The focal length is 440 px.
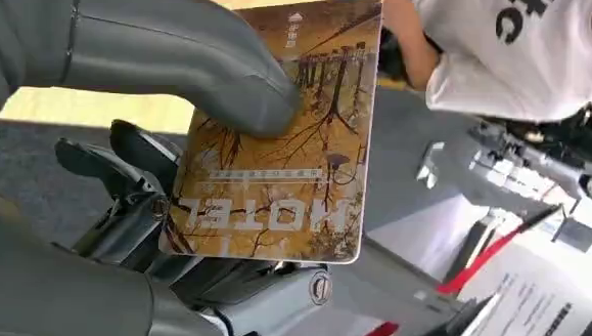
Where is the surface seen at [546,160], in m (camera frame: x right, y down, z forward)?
(1.026, -0.030, 1.817)

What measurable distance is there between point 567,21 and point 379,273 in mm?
959

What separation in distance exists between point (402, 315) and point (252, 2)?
1.138m

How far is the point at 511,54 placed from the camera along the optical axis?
0.857 meters

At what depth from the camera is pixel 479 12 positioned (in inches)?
34.49

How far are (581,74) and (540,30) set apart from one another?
4.33 inches

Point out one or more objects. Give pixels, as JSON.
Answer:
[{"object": "card", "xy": [287, 153]}]

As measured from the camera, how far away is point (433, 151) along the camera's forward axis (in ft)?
11.829

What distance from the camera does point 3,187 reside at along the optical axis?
3.687ft

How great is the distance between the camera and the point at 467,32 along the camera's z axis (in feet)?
2.961

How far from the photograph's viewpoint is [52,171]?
120.3 cm

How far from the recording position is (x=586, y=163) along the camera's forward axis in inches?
71.55

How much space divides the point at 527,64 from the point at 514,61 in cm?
2.3

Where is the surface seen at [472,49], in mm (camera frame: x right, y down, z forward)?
(359, -240, 911)

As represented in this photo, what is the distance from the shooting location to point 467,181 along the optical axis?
340.5 centimetres
